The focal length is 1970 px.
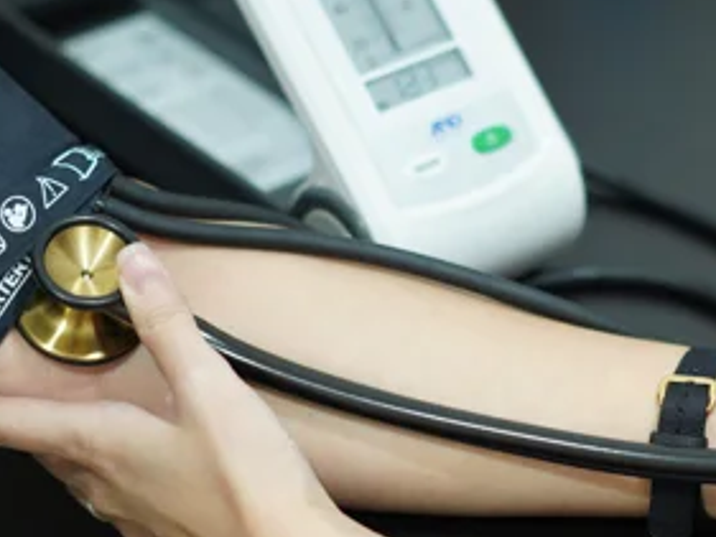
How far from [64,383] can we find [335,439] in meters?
0.11

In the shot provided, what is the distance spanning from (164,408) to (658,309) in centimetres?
22

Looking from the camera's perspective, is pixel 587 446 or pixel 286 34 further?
pixel 286 34

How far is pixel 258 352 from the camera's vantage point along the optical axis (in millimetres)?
716

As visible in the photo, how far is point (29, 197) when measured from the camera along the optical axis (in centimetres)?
77

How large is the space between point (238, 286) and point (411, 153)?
10 cm

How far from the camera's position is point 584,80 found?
0.99m

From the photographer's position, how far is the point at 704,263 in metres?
0.87

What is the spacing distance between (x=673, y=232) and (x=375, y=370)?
0.68 feet

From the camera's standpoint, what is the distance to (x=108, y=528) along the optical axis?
0.85m

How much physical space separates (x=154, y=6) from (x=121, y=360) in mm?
302

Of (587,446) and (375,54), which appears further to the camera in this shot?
(375,54)

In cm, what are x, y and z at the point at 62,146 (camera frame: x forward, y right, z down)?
(78, -11, -5)

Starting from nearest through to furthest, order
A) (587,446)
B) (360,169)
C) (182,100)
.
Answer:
(587,446) → (360,169) → (182,100)

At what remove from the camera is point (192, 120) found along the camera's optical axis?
94 cm

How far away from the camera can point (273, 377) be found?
71 cm

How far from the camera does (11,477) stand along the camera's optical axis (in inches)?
35.8

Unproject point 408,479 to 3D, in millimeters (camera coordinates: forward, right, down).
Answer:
(735, 19, 79)

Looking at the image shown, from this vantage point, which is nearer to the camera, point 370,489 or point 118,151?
point 370,489

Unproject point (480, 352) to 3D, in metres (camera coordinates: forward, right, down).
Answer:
(0.75, 0.05, 0.03)

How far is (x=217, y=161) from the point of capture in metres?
0.88

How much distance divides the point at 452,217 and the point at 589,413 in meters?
0.12

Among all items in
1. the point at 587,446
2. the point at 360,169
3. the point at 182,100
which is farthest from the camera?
the point at 182,100
